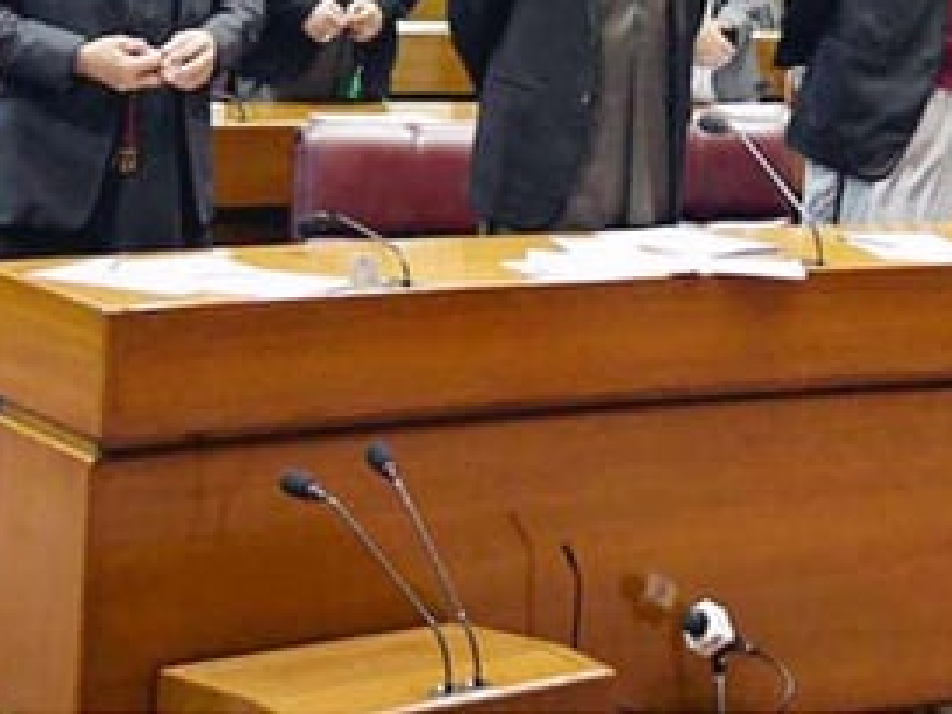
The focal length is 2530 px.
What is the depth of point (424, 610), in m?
2.875
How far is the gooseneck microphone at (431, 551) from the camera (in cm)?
294.4
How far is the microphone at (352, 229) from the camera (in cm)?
424.2
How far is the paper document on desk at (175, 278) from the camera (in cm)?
315.8
